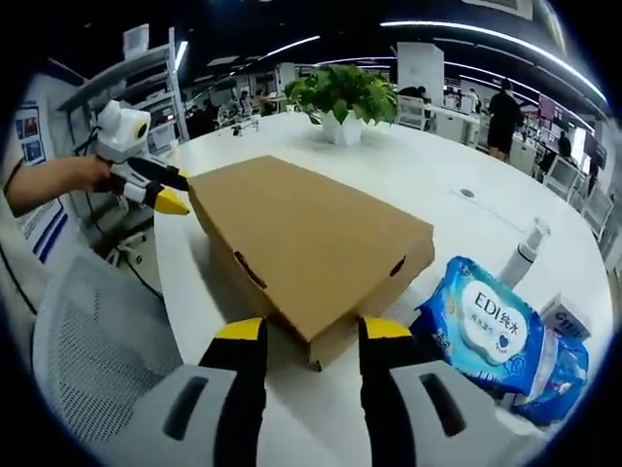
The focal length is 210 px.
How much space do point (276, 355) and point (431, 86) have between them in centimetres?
583.3

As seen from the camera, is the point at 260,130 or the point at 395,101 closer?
the point at 395,101

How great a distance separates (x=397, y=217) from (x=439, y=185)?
1.153ft

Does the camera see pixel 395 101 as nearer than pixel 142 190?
No

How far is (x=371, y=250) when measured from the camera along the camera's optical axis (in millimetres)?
132

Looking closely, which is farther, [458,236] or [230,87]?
[230,87]

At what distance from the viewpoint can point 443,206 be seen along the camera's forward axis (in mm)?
346

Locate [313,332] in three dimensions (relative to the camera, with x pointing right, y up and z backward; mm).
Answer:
(1, -48, -88)

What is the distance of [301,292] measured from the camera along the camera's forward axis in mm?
106

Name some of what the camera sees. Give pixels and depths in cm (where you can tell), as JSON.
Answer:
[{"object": "potted plant", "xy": [340, 96], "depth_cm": 51.9}, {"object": "blue wipes pack", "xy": [486, 331]}]

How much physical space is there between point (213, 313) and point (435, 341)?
0.243m

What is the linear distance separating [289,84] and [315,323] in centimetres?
71.3

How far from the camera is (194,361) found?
0.163 m

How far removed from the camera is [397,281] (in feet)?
0.429

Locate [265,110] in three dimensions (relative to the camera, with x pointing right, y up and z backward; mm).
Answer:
(-1351, 3517, -5204)

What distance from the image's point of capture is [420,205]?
352 millimetres

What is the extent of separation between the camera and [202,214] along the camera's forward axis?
20.2 centimetres

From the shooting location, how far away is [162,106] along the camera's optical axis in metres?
1.640
